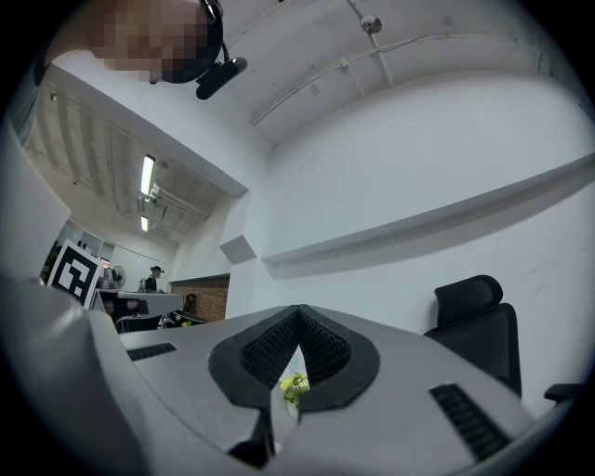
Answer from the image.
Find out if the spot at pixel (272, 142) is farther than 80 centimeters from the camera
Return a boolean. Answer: True
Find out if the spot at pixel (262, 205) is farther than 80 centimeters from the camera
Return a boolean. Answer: True
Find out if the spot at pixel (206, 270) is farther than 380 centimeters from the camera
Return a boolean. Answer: False
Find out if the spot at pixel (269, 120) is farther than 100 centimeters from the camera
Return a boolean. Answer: True
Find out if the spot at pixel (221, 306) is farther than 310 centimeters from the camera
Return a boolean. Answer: False
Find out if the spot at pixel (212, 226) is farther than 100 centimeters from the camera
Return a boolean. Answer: True
